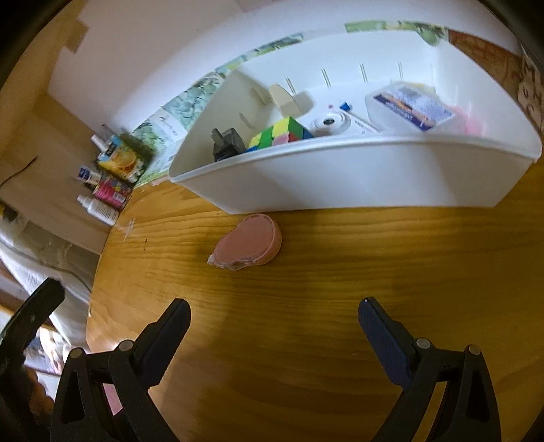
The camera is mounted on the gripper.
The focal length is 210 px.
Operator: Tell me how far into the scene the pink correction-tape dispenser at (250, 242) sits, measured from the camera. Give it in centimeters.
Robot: I'd say 18.9 centimeters.
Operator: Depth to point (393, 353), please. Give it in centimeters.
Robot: 6.7 centimeters, roughly.
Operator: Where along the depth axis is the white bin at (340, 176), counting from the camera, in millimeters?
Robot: Its depth is about 131 millimeters.
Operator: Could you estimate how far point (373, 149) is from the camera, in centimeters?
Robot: Maybe 9.8 centimeters.
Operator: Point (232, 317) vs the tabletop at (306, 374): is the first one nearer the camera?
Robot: No.
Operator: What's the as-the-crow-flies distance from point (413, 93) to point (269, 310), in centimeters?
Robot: Around 24.0 centimeters.
